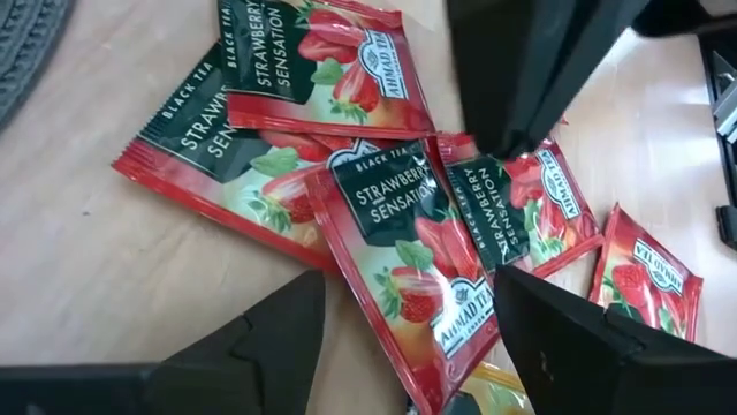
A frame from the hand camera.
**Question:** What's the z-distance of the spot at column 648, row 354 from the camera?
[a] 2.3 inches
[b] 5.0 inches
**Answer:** a

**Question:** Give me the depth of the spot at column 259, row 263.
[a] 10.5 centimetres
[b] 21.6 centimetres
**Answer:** a

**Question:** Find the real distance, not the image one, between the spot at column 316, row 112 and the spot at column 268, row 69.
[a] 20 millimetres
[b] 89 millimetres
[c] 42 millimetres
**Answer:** a

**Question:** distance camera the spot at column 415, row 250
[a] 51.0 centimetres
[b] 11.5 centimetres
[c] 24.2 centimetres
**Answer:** b

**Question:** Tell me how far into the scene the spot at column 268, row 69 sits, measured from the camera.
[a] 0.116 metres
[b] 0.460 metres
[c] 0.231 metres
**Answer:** a

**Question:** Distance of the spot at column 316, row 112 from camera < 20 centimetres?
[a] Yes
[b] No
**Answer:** a

